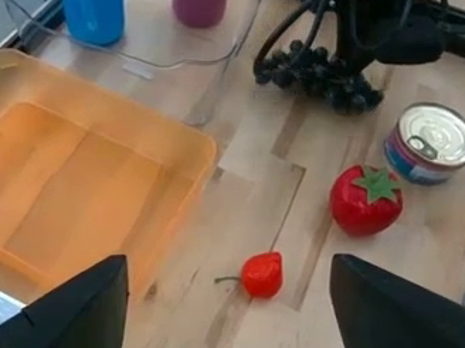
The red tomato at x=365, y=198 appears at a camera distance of 16.4 in.
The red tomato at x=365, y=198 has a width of 2.4 in.
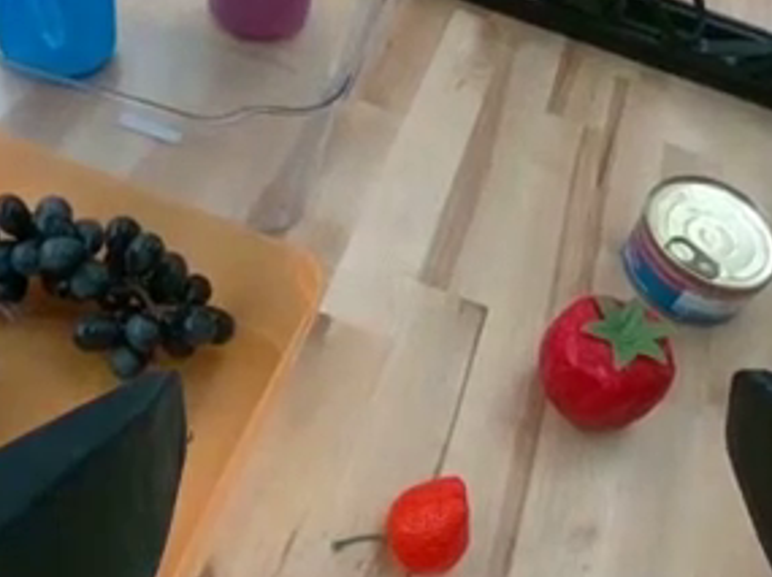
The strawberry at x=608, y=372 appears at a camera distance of 16.5 in.
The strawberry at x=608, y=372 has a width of 2.5 in.
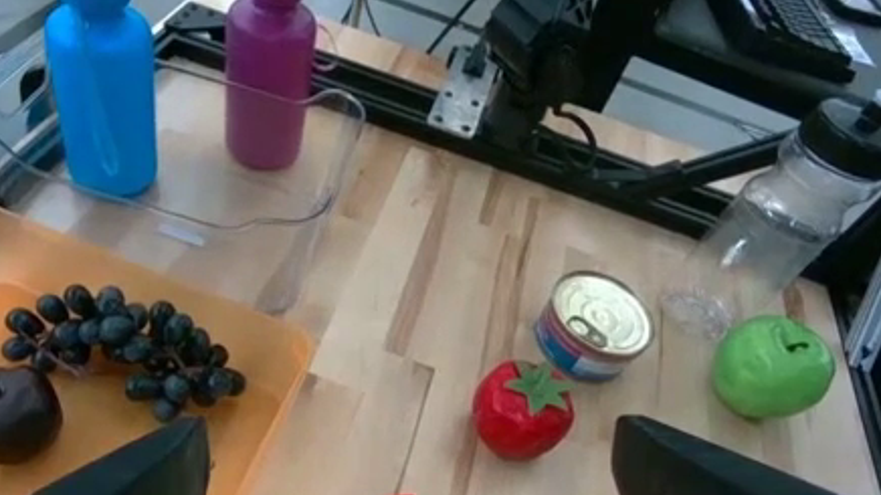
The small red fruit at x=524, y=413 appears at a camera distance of 16.5 in.
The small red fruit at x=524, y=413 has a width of 2.5 in.
